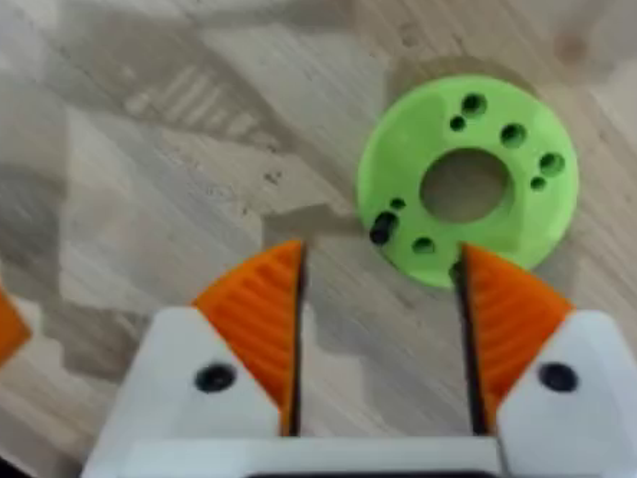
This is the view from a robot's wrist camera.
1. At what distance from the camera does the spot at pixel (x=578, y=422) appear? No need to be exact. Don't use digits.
ten centimetres
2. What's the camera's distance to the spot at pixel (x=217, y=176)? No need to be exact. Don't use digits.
twenty-four centimetres
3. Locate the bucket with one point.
not found
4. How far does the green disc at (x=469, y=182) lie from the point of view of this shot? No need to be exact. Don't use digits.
twenty-two centimetres
